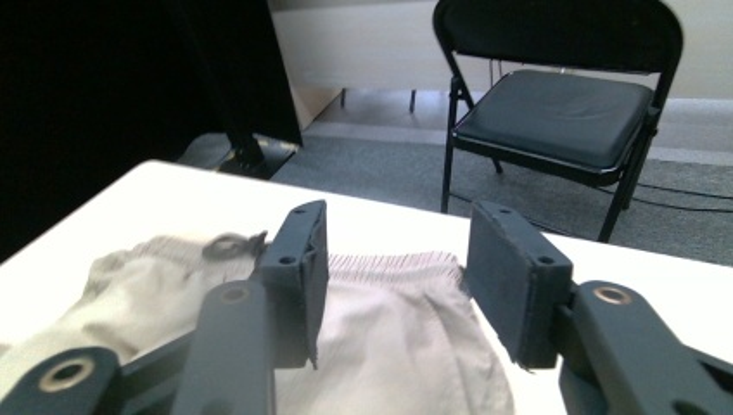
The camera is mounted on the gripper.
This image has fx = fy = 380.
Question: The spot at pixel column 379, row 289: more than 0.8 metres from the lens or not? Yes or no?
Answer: No.

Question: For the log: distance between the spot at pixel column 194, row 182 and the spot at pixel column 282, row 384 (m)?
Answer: Close to 0.358 metres.

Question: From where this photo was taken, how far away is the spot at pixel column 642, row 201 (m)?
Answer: Somewhere near 1.243 metres.

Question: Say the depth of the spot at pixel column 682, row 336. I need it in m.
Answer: About 0.272 metres.

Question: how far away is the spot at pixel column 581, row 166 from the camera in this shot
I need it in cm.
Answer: That's 80.1 centimetres.

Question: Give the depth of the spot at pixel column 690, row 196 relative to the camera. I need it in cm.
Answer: The spot at pixel column 690, row 196 sits about 122.5 centimetres away.

